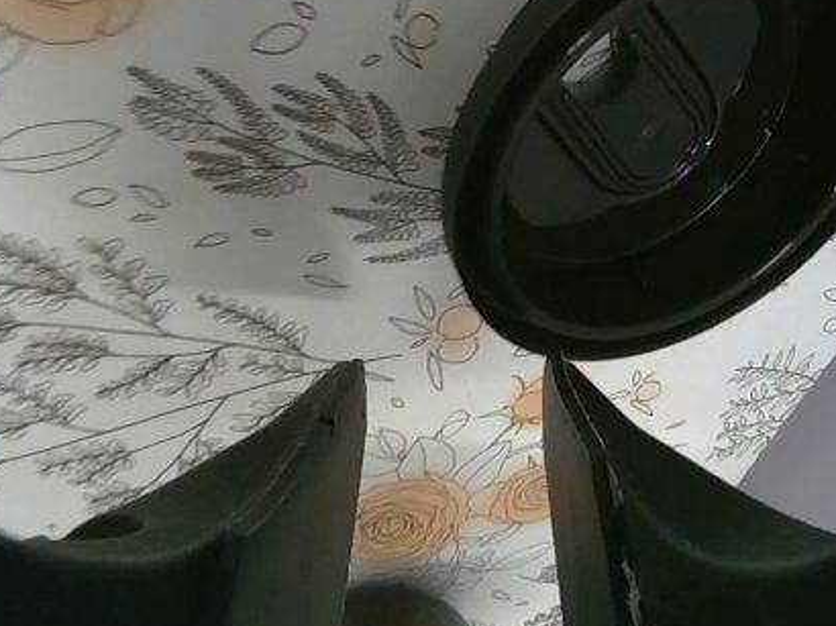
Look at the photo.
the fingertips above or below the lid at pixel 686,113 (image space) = Below.
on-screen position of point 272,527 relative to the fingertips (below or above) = Below.
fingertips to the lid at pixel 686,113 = 67 mm.
